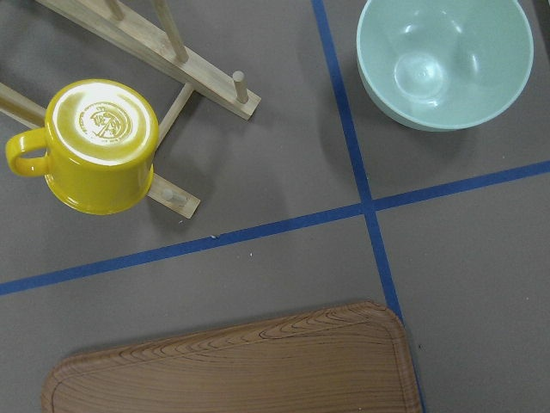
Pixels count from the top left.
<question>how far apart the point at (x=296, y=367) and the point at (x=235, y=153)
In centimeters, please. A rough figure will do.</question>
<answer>My estimate is 19 centimeters.</answer>
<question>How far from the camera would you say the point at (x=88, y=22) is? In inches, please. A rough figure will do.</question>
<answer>14 inches or so.</answer>
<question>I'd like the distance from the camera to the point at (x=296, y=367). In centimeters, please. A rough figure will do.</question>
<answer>32 centimeters.</answer>
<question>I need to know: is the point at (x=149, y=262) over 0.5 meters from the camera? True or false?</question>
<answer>False.</answer>
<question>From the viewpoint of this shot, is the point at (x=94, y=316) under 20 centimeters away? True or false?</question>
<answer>False.</answer>
